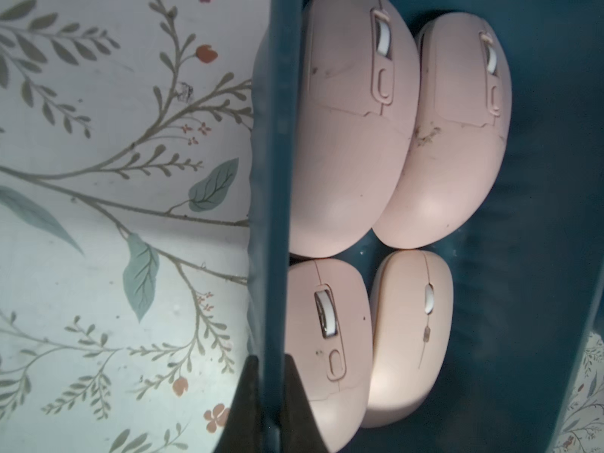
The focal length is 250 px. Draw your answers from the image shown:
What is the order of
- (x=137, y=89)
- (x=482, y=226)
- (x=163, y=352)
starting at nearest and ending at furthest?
(x=137, y=89) < (x=163, y=352) < (x=482, y=226)

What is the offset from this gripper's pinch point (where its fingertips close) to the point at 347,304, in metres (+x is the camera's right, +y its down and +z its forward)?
(0.033, -0.013, 0.035)

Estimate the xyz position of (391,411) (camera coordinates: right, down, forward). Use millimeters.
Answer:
(51, 102, 156)

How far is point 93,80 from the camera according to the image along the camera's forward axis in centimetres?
9.3

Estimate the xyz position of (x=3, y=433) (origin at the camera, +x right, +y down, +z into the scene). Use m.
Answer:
(-0.138, 0.090, 0.101)

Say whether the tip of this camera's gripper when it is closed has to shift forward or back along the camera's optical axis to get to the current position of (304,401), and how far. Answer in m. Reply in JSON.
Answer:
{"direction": "back", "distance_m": 0.023}

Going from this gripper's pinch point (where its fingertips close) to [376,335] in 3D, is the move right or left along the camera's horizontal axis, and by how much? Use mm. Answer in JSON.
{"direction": "right", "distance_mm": 51}

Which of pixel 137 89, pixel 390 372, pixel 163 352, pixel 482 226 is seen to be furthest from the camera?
pixel 482 226

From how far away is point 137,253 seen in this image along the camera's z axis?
4.32 inches

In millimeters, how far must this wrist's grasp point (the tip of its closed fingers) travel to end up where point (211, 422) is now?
80

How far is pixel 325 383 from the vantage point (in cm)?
11.8

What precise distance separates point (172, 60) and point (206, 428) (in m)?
0.178

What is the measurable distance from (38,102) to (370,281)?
179 millimetres

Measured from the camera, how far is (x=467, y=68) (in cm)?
12.7

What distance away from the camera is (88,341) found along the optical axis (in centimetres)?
10.8

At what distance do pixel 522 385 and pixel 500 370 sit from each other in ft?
0.033

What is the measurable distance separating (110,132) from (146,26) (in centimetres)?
4.4

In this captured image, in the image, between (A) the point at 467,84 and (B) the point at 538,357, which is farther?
(B) the point at 538,357

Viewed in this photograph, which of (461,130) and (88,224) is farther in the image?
(461,130)

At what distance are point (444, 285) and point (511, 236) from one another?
46 millimetres

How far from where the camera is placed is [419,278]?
0.506 ft

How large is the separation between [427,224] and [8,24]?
0.633 ft

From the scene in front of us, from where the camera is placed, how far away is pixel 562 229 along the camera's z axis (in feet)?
0.484

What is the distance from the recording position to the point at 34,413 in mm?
105

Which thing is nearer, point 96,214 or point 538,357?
point 96,214

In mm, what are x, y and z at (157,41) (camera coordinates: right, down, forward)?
(-61, -73, 100)

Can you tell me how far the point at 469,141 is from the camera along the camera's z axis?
12.7cm
